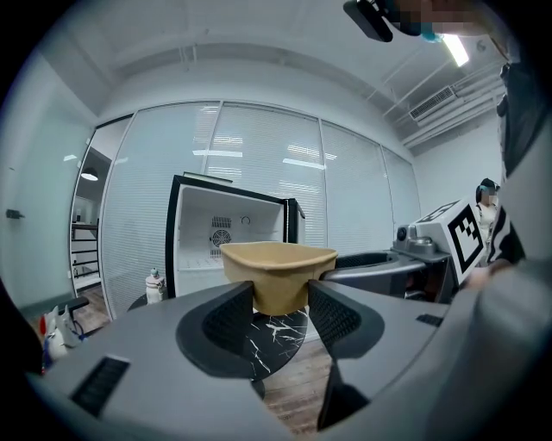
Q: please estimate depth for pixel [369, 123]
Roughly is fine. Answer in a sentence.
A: The camera sees pixel [369, 123] at a depth of 1561 millimeters.
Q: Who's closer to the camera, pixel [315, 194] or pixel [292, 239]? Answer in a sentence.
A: From the camera's viewpoint, the closer of pixel [315, 194] and pixel [292, 239] is pixel [292, 239].
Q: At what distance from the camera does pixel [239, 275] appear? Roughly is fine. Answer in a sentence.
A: In camera coordinates, pixel [239, 275] has a depth of 101 millimeters.
